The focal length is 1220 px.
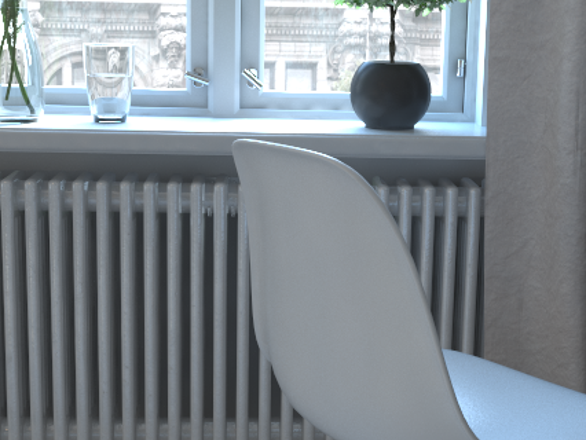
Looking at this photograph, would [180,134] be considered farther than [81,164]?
No

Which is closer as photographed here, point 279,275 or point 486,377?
point 279,275

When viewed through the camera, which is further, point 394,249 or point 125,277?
point 125,277

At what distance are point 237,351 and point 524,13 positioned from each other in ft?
2.70

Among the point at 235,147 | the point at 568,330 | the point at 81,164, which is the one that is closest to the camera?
the point at 235,147

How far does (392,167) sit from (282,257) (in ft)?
2.98

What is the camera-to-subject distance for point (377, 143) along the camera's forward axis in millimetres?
2213

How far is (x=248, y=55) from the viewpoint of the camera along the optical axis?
8.09 feet

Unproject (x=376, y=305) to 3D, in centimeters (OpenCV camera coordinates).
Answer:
(10, 10, 143)

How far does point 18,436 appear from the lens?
7.69 feet

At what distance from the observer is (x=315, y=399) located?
1.55 meters

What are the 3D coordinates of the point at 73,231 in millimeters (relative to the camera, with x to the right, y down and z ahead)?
(-405, 22, 2275)

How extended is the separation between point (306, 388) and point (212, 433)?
867 millimetres

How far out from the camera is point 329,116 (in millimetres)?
2463

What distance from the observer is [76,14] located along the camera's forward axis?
8.09 ft

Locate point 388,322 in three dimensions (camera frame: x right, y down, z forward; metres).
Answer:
(0.11, 0.12, 1.42)

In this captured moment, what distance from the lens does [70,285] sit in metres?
2.40

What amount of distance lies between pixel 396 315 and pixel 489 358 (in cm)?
91

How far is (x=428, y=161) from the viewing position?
241cm

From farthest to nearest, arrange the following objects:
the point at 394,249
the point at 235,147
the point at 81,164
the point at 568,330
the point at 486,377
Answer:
the point at 81,164 → the point at 568,330 → the point at 486,377 → the point at 235,147 → the point at 394,249

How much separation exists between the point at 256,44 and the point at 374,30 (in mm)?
243

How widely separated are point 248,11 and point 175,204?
0.45 meters

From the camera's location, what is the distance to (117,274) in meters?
2.44
